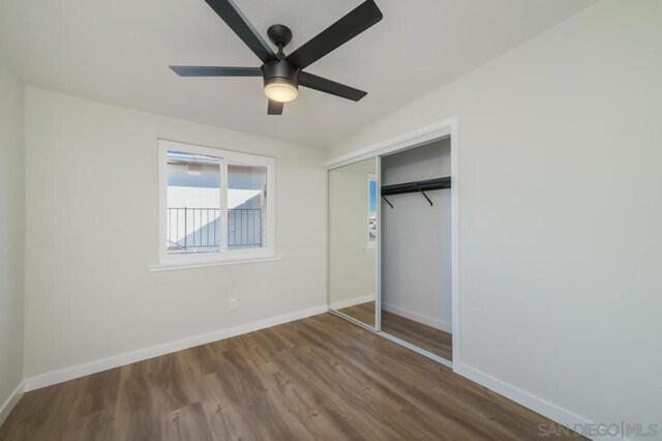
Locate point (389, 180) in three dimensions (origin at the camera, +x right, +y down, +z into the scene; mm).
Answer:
(849, -578, 3699)

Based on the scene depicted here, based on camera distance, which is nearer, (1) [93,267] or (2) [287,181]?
(1) [93,267]

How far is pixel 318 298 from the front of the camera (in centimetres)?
370

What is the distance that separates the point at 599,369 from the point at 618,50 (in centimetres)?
178

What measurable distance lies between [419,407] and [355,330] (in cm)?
133

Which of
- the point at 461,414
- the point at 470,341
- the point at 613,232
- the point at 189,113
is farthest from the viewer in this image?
the point at 189,113

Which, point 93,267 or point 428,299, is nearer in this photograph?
point 93,267

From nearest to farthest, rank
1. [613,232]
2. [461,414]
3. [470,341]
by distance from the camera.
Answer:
1. [613,232]
2. [461,414]
3. [470,341]

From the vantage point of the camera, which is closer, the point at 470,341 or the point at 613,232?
the point at 613,232

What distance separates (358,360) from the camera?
2.41 metres

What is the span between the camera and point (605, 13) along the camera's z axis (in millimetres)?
1420

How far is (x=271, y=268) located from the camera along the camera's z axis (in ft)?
10.8

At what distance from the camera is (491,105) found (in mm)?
1936

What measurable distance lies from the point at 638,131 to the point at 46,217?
4.04 m

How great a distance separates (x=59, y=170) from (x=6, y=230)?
24.5 inches

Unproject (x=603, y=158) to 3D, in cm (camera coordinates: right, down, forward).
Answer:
(155, -35, 145)

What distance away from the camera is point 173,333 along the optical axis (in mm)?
2617

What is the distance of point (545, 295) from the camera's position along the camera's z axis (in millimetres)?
1662

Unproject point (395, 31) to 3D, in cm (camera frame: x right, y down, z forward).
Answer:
(40, -116, 156)

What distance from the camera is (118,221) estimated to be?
7.77 feet

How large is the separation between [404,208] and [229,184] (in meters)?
2.29

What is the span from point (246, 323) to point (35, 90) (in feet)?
9.35

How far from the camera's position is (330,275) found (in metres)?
3.78
